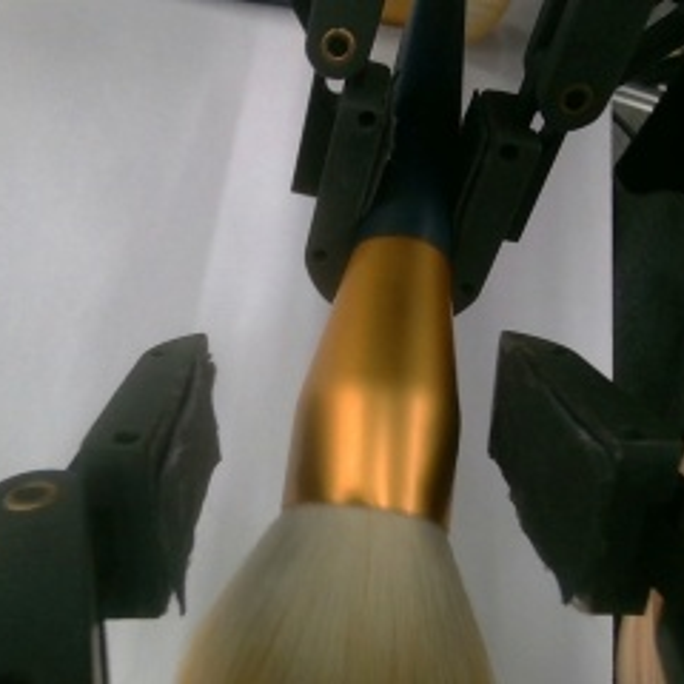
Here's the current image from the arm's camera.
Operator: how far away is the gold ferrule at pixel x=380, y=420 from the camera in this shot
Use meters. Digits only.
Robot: 0.085
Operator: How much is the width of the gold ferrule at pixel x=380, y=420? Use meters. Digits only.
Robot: 0.021
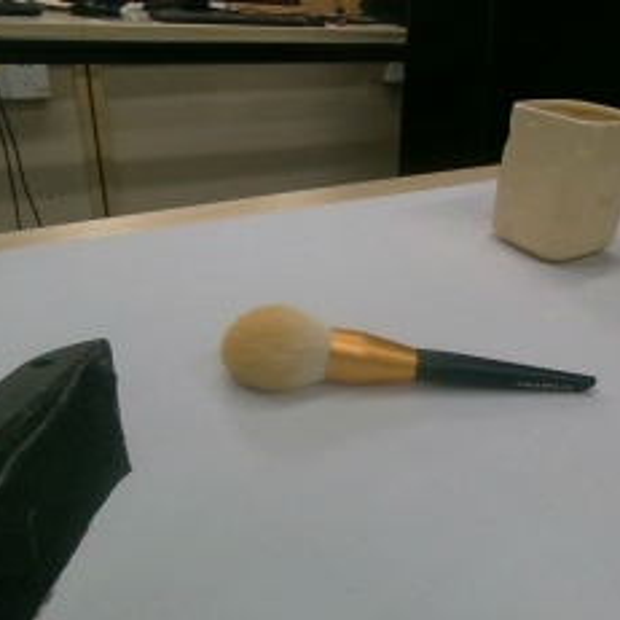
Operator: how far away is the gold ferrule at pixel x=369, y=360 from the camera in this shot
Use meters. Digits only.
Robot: 0.294
